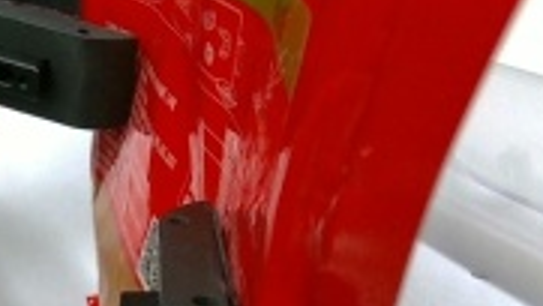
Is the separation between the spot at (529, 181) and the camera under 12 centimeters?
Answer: no
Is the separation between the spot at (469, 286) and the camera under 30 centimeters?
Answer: yes
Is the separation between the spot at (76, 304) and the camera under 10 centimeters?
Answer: no
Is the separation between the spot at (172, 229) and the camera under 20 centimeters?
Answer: yes
